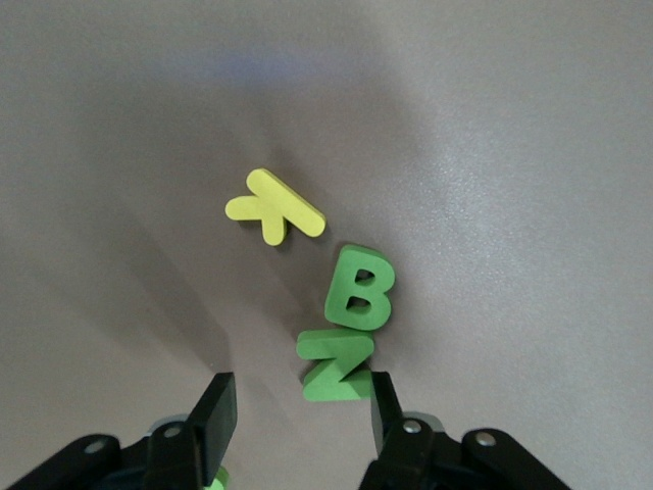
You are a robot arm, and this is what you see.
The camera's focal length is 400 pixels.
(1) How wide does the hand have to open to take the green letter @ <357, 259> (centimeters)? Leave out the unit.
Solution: 2.1
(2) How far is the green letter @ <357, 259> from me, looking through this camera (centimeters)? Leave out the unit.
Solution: 14.9
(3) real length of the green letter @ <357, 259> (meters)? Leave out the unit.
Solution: 0.032
